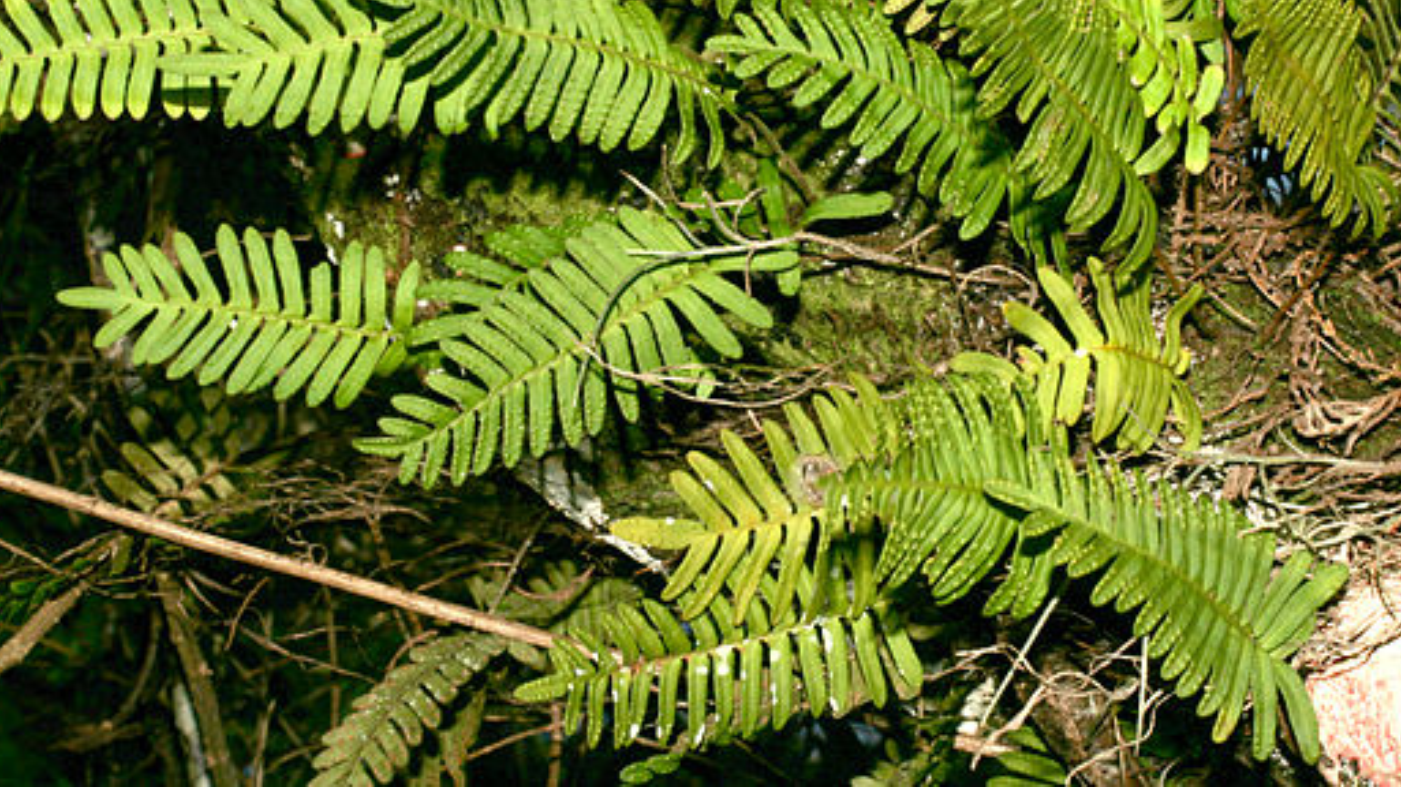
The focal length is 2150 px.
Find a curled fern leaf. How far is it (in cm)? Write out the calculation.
Pixel: (569, 345)
Edge pixels: (361, 449), (793, 252)
Size in the image = √((793 - 361)² + (449 - 252)²) = 475 px
Real size ≈ 8.7 cm
Depth = focal length · real size / size in the image = 2150 · 8.7 / 475 = 39.4 cm
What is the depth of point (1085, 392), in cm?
40.0
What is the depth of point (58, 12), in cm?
39.2
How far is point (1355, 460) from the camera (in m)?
0.405
